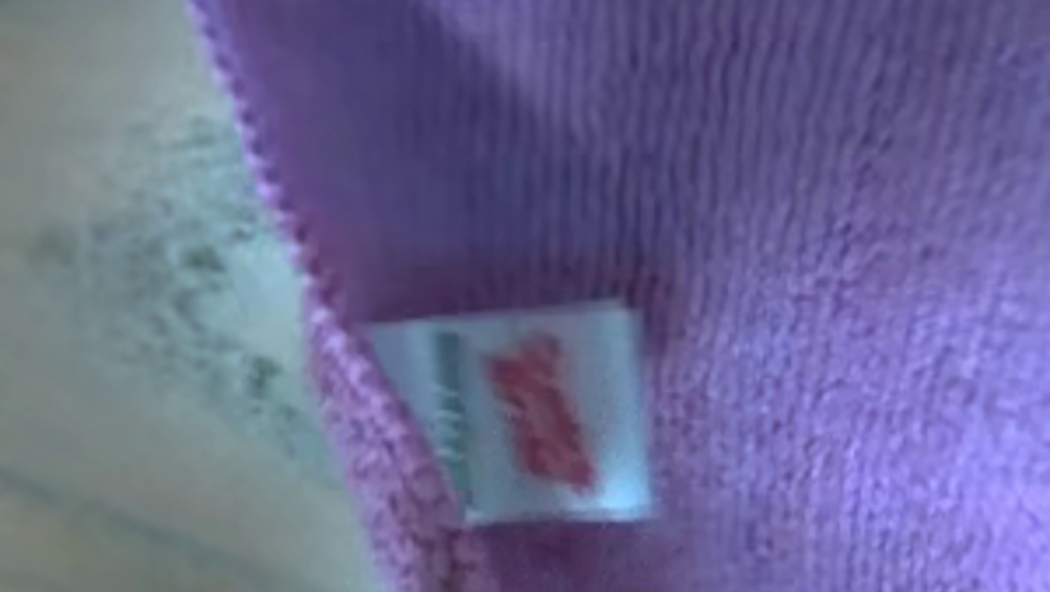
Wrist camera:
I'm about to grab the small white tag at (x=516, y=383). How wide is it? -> 0.024m
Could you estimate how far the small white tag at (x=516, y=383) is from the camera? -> 0.120m
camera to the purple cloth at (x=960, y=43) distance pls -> 0.100m
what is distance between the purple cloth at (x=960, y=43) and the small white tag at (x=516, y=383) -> 0.053m
